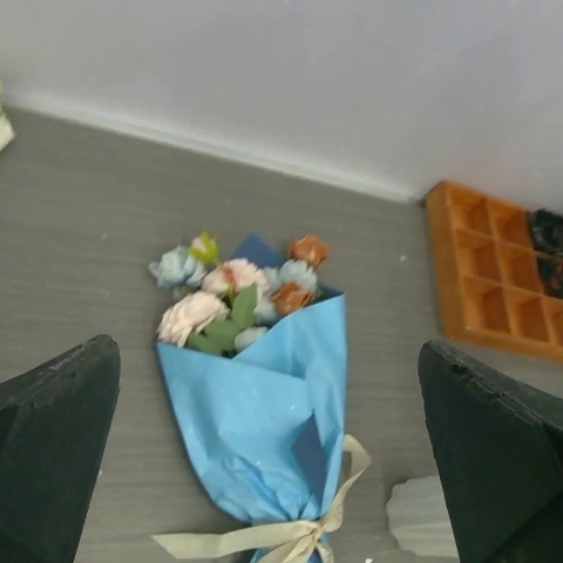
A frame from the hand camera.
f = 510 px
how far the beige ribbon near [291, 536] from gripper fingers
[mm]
around 388 mm
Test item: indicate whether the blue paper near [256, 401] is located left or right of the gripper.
left
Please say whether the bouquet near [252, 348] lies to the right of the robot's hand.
no
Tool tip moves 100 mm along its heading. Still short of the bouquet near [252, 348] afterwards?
yes
